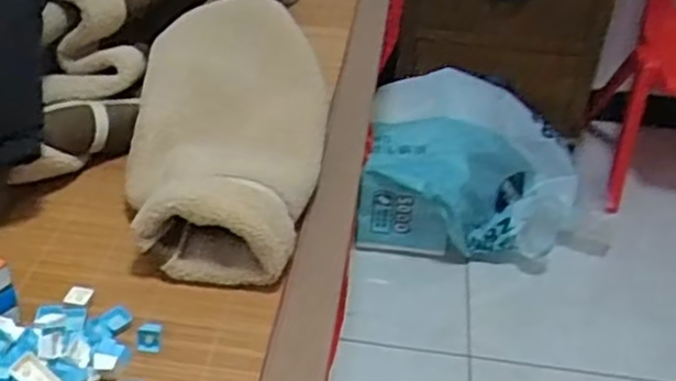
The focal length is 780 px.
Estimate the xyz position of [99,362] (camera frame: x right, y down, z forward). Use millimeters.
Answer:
(-169, 122, 547)

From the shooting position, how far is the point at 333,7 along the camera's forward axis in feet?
3.982

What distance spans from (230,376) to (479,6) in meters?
1.128

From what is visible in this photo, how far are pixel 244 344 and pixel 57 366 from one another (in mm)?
136

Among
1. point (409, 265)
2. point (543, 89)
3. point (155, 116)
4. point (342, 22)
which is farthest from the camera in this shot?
point (543, 89)

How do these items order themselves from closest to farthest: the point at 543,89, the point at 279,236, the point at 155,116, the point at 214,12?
1. the point at 279,236
2. the point at 155,116
3. the point at 214,12
4. the point at 543,89

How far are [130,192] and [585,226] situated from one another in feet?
3.589

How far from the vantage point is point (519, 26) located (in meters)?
1.590

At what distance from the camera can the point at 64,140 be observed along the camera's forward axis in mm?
758

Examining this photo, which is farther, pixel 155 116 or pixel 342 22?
pixel 342 22

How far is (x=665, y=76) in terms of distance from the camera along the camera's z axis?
5.199 feet

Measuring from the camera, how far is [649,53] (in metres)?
1.586

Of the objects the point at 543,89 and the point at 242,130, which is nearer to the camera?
the point at 242,130

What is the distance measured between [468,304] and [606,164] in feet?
1.669

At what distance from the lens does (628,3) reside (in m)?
1.573

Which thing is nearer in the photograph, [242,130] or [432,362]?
[242,130]

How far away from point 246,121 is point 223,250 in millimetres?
180

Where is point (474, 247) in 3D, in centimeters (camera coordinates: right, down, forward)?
(25.1, 10.4, 143.6)

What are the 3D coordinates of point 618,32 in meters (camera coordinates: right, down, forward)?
(0.593, -0.334, 1.654)

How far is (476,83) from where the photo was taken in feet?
5.251

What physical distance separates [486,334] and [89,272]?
0.811 m

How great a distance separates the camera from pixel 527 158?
1.561m

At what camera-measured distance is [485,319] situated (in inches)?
52.36
